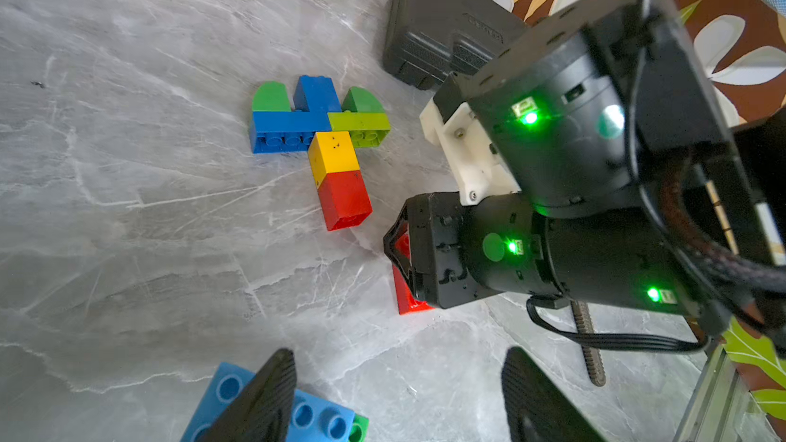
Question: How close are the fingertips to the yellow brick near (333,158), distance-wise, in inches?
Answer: About 8.0 in.

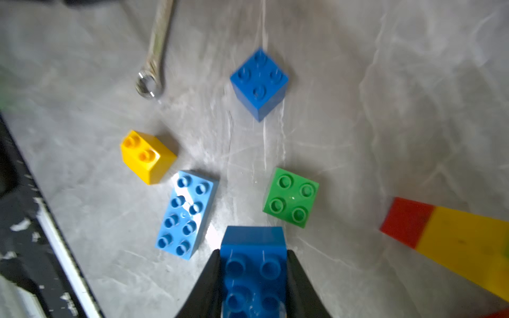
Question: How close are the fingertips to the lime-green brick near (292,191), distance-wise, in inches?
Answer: About 1.9 in.

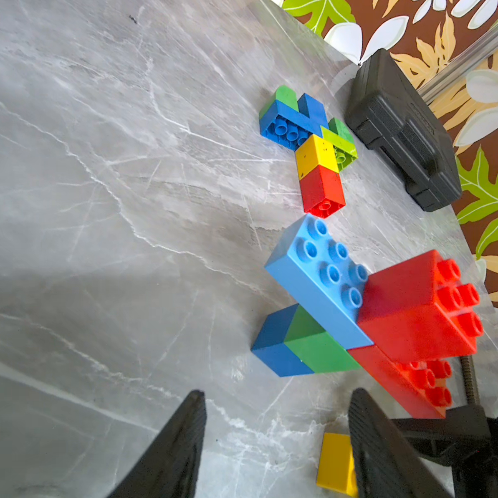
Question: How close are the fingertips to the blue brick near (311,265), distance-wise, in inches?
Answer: About 2.3 in.

